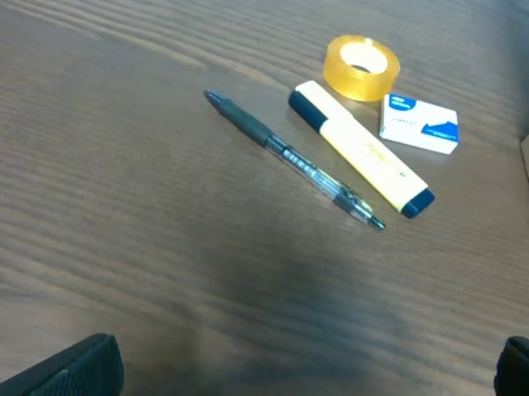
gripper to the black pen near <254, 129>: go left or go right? left
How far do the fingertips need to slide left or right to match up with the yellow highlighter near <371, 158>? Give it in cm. 4.1 cm to the right
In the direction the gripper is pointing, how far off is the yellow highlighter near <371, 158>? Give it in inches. around 6.8 in
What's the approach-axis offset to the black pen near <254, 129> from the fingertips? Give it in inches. around 7.1 in
